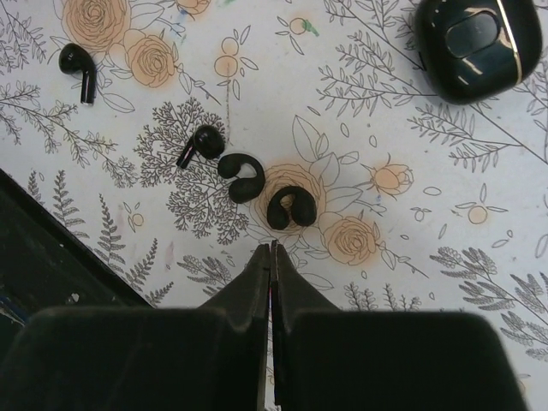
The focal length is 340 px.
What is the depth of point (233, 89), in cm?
17.9
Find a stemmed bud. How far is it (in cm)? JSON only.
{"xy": [198, 144], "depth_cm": 17.5}
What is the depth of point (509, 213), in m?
0.167
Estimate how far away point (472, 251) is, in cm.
17.3
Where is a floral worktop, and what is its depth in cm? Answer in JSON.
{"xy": [445, 197], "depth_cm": 17.1}
